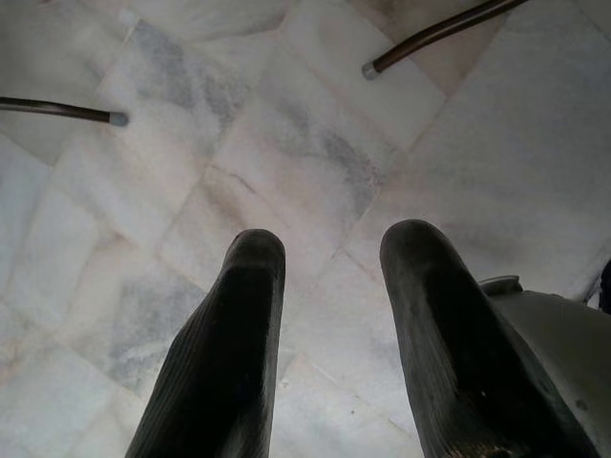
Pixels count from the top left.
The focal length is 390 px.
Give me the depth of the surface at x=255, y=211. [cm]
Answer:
68.6 cm
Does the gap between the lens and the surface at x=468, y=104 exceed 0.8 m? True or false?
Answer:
false
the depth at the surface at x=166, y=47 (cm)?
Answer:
71.6 cm
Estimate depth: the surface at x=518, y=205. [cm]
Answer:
60.4 cm
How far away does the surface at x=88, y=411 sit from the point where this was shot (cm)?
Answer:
77.6 cm
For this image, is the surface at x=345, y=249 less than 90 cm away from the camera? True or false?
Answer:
true
